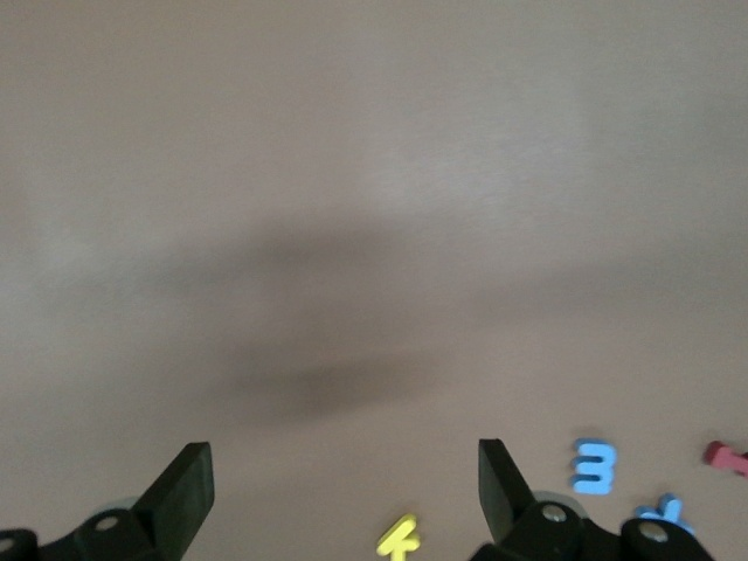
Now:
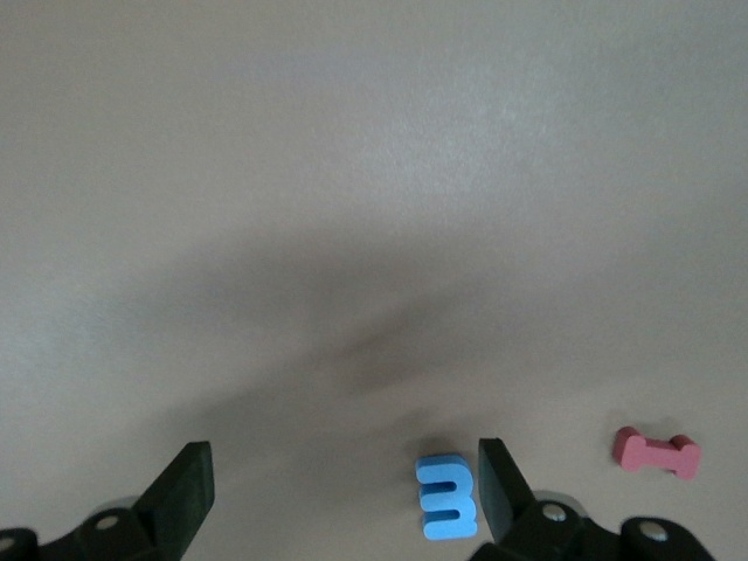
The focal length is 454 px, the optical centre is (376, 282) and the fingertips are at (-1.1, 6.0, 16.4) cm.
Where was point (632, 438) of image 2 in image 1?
[722, 449]
